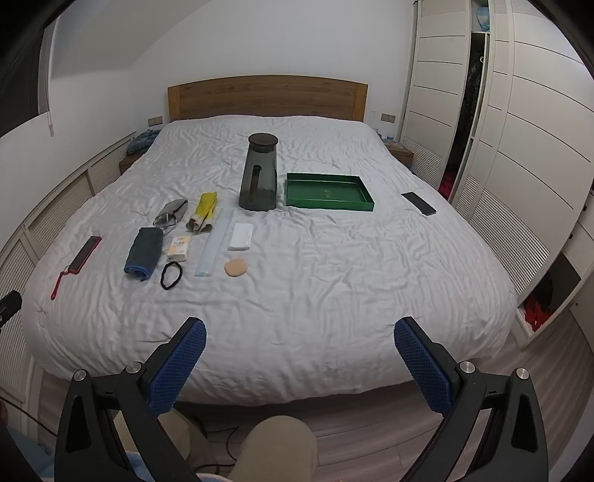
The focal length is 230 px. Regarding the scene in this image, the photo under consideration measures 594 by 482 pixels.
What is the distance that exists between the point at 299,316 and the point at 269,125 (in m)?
1.572

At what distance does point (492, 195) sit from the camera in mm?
1169

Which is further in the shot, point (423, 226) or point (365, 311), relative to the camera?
point (423, 226)

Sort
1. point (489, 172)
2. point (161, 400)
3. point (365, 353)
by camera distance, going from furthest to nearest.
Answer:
point (489, 172)
point (365, 353)
point (161, 400)

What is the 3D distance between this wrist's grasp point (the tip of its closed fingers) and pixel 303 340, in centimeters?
34.6

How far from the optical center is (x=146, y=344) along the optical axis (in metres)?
0.393

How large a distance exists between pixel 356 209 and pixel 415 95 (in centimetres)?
199.2

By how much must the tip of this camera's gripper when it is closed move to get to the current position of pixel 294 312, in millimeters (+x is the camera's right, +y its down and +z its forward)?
(-17, 87, 349)

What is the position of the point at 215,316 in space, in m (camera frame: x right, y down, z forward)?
(-0.177, 0.131, 0.447)

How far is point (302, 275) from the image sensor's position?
0.545 meters

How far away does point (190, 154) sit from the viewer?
3.880ft

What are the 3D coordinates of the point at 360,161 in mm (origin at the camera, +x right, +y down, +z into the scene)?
(322, -499, 1188)

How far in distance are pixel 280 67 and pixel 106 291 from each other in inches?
87.33

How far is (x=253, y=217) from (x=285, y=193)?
0.169m

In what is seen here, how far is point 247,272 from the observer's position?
535 millimetres

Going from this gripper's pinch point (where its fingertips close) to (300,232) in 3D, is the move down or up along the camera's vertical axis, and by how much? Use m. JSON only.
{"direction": "up", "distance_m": 0.094}

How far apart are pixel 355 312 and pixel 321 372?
0.500 ft

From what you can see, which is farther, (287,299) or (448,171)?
(448,171)

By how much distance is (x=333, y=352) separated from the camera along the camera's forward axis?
449mm

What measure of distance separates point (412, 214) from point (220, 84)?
6.619 feet

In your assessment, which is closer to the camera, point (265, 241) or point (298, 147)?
point (265, 241)

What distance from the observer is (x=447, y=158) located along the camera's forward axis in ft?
5.120

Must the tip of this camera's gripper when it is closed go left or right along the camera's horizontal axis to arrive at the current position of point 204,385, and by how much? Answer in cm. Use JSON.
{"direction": "left", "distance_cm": 20.9}

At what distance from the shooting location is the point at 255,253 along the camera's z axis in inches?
22.97

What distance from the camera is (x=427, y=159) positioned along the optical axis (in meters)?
1.820

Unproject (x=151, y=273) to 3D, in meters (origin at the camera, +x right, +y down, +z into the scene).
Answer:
(-0.380, 0.052, 0.501)

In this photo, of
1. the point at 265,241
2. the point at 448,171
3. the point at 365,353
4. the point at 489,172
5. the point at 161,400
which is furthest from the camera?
the point at 448,171
